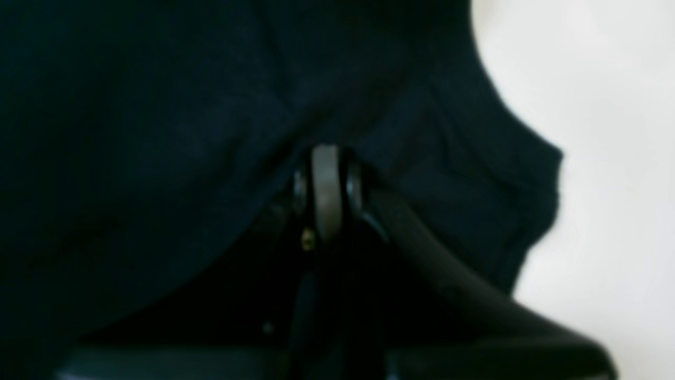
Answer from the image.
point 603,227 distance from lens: 13.9 centimetres
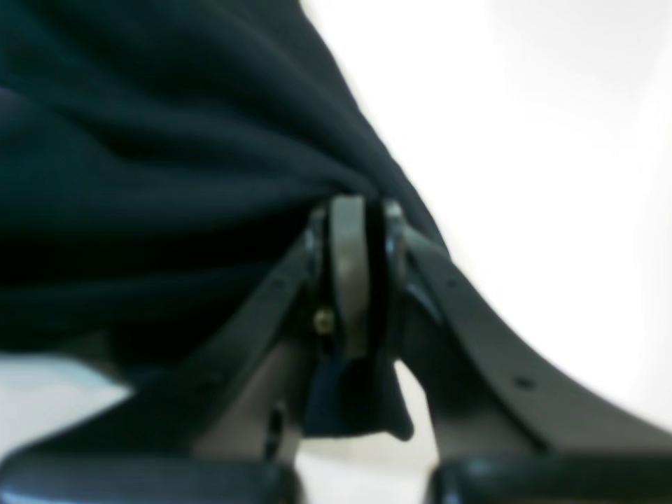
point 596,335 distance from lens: 18.5 centimetres
